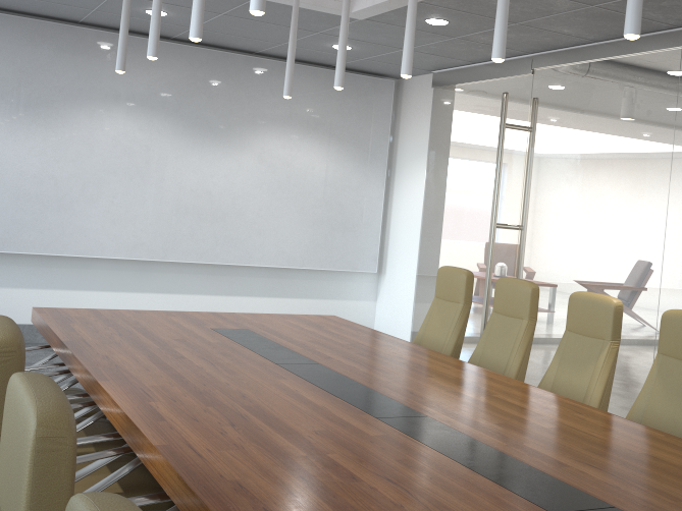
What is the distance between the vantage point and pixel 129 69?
10.0 meters

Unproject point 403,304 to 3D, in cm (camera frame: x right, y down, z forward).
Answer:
(77, 61, 1120)

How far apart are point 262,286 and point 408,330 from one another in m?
1.86

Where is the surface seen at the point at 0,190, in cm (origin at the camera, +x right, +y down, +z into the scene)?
(-352, -68, 963)

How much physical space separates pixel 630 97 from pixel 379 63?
3.66 meters

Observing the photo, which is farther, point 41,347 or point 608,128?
point 608,128

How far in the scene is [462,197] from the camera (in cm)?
1004

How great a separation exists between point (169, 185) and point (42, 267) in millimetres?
1610

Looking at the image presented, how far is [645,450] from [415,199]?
24.6 ft

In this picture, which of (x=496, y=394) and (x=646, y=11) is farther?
(x=646, y=11)

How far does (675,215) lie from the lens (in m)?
7.14

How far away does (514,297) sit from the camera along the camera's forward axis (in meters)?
6.11

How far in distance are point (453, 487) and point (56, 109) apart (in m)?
7.89

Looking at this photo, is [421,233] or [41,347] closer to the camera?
[41,347]

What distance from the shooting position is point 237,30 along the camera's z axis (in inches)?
368

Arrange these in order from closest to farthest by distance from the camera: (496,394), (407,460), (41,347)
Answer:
1. (407,460)
2. (496,394)
3. (41,347)

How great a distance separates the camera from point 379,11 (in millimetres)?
7687

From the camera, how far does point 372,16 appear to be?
26.2ft

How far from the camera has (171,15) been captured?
8933 mm

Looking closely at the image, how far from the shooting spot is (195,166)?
34.3 ft

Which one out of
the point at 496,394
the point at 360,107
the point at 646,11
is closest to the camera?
the point at 496,394

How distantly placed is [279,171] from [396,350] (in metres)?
5.40

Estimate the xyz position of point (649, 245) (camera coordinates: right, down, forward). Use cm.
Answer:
(257, -8, 739)
